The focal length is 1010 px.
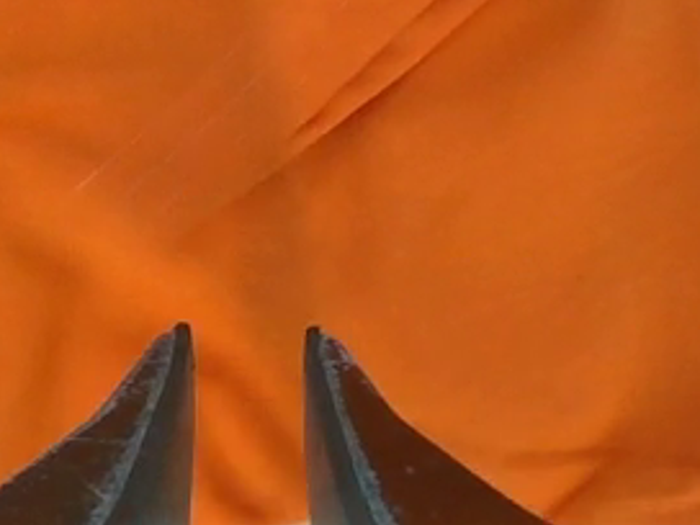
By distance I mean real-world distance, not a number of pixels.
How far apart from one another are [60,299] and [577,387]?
0.105 meters

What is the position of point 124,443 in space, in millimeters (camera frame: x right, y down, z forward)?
(-23, 18, 101)

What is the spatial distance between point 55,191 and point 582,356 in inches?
4.30

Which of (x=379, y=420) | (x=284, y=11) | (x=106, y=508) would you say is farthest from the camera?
(x=284, y=11)

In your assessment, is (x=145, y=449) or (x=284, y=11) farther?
(x=284, y=11)

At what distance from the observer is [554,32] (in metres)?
0.191

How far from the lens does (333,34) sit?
192mm

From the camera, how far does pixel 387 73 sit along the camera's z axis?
0.639 feet

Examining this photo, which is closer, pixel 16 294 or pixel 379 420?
pixel 379 420

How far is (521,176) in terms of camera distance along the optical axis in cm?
19.7

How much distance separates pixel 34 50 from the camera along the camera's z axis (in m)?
0.192

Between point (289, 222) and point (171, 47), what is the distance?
0.042 meters

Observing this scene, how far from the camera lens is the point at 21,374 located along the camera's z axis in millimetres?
203

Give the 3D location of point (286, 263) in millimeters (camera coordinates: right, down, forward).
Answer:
(-13, 0, 205)

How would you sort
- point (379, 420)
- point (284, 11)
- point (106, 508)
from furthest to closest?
point (284, 11) → point (379, 420) → point (106, 508)

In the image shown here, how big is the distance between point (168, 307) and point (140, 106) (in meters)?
0.041

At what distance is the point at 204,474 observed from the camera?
210 mm

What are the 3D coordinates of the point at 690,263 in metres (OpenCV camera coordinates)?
(0.064, 0.000, 0.197)

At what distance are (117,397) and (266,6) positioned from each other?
0.324 ft

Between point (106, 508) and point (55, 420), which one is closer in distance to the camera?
point (106, 508)

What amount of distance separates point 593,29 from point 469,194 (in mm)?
38

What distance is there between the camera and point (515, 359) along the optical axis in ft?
0.665

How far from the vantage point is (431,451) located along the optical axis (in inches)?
3.97
